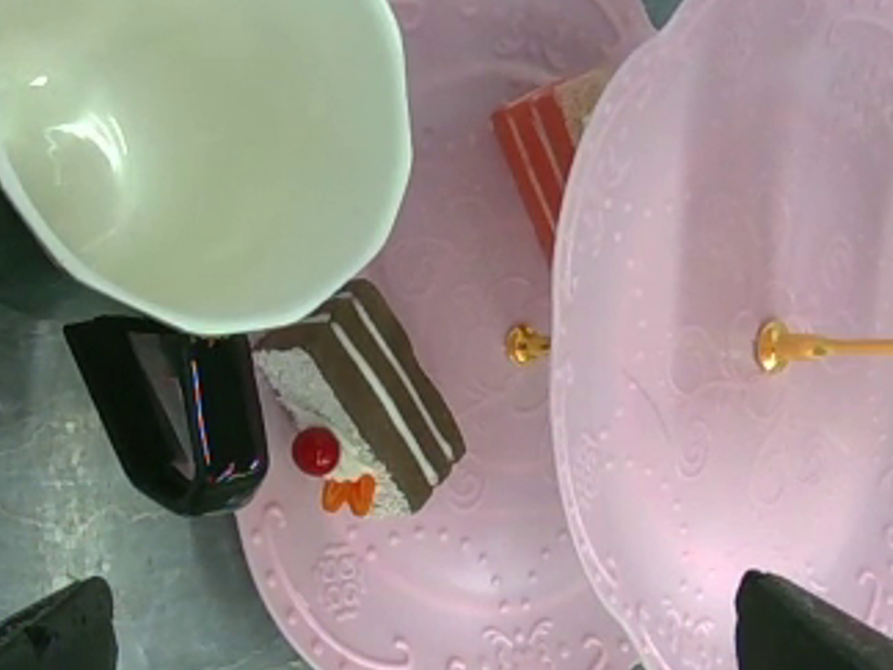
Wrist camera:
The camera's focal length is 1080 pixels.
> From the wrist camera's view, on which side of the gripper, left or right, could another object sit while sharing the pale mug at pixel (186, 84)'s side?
left
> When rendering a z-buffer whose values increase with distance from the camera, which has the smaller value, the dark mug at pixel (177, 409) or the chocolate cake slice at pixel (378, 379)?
the dark mug
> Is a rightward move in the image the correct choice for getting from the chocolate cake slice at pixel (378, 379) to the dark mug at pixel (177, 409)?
no
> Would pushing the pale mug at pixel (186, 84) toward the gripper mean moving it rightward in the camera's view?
yes
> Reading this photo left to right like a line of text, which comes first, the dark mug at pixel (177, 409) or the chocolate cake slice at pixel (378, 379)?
the dark mug
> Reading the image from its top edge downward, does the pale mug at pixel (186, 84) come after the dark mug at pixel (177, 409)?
no
